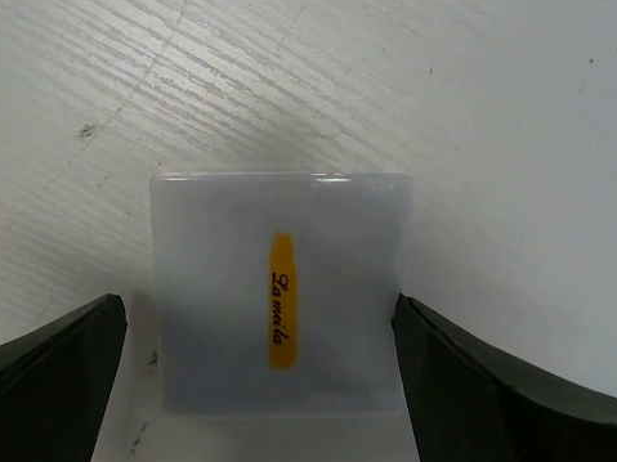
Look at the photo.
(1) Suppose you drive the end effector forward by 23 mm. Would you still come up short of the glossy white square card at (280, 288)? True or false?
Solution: False
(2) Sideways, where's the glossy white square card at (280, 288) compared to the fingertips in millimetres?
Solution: Right by 6 mm
